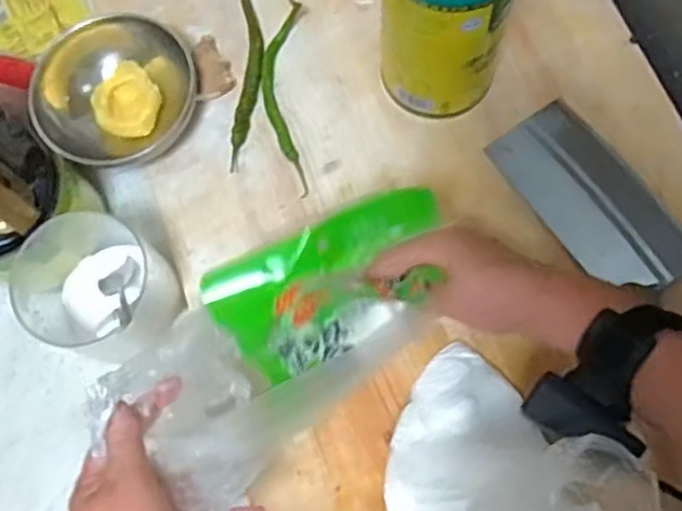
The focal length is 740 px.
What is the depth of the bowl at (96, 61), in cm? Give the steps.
Endpoints: (28, 90), (199, 90)
Physical span ≈ 14.8 cm
Span in the image = 199 - 28 = 171 px
Depth = focal length · physical span / span in the image = 740 · 14.8 / 171 = 64.0 cm
